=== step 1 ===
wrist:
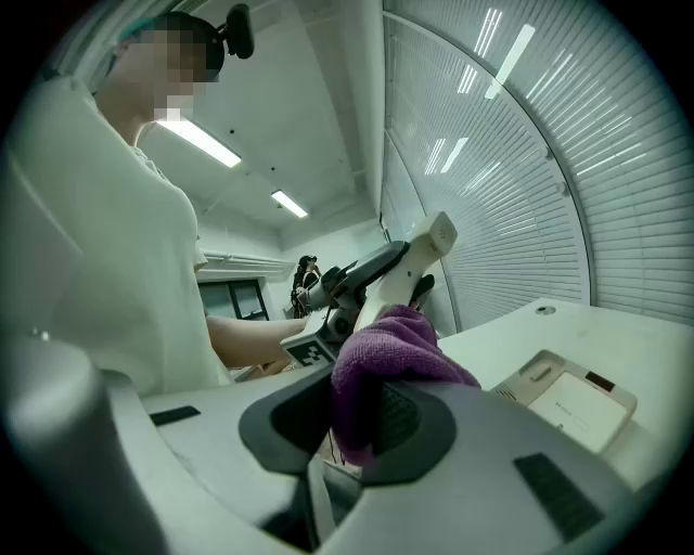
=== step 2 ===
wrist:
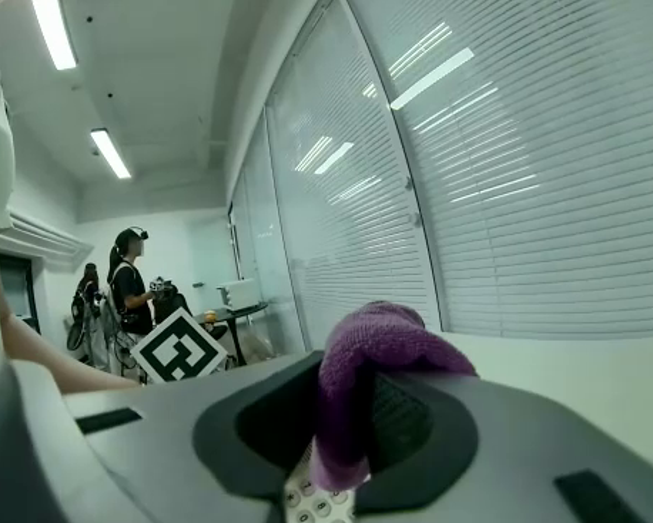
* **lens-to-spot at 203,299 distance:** 3.94 meters
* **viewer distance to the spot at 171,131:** 2.74 meters
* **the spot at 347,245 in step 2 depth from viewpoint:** 0.90 meters
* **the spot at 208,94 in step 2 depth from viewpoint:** 2.28 meters
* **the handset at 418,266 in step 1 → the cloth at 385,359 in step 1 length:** 0.14 meters
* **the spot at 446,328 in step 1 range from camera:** 1.61 meters
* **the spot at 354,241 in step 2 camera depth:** 0.85 meters
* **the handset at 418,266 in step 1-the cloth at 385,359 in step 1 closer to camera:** The cloth
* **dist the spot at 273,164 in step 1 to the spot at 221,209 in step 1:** 1.54 meters
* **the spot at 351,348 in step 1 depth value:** 0.09 meters
